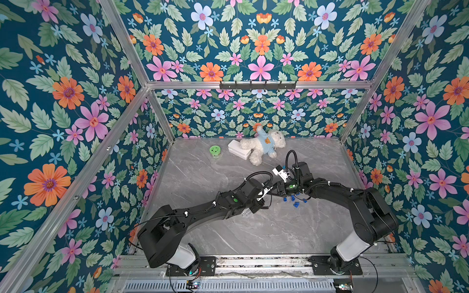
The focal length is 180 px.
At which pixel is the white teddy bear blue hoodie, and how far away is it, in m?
(266, 142), 1.095 m
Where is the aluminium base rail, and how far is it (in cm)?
(127, 265), 77.1 cm
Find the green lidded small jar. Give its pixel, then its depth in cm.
(215, 151), 110.2 cm
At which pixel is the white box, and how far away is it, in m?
(234, 147), 1.118 m
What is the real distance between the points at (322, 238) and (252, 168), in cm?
50.3
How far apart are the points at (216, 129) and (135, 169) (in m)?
0.528
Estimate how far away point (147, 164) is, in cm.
101.6
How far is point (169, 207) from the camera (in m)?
0.471
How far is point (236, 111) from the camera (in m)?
1.102
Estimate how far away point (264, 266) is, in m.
0.764
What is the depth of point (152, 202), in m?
0.994
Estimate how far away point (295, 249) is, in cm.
80.0
